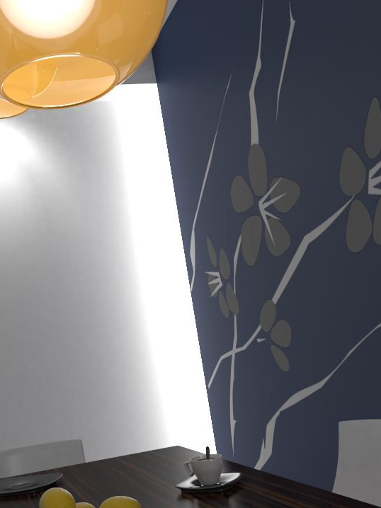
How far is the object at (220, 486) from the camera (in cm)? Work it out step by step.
Edge pixels: (175, 484), (239, 481)
Physical size ≈ 15.9 cm
Apparent size = √((239 - 175)² + (484 - 481)²) = 64 px
Focal length ≈ 630 px
Distance from the camera = focal length × physical size / apparent size = 630 × 15.9 / 64 = 156.5 cm
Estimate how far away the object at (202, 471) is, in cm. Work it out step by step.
Edge pixels: (184, 465), (222, 465)
Physical size ≈ 9.5 cm
Apparent size = 222 - 184 = 38 px
Distance from the camera = focal length × physical size / apparent size = 630 × 9.5 / 38 = 157.5 cm
